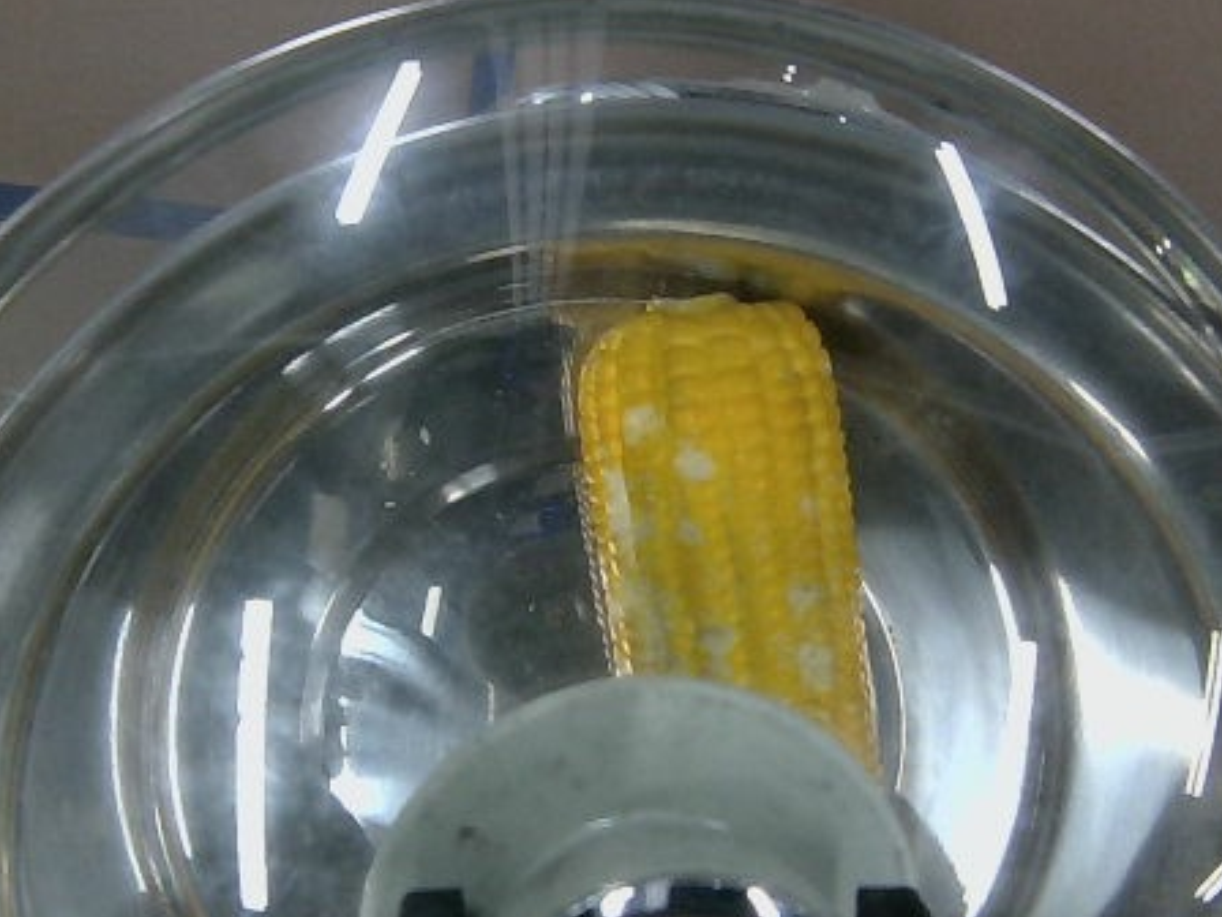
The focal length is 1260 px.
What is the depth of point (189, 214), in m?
0.195
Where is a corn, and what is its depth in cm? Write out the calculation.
Position in the image: (726, 506)
Endpoints: (593, 552), (854, 527)
Span in the image = √((854 − 593)² + (552 − 527)²) = 262 px
Actual span ≈ 4.9 cm
Distance from the camera = focal length × actual span ÷ span in the image = 1260 × 4.9 ÷ 262 = 23.6 cm
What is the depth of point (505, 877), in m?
0.145
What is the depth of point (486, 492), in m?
0.282
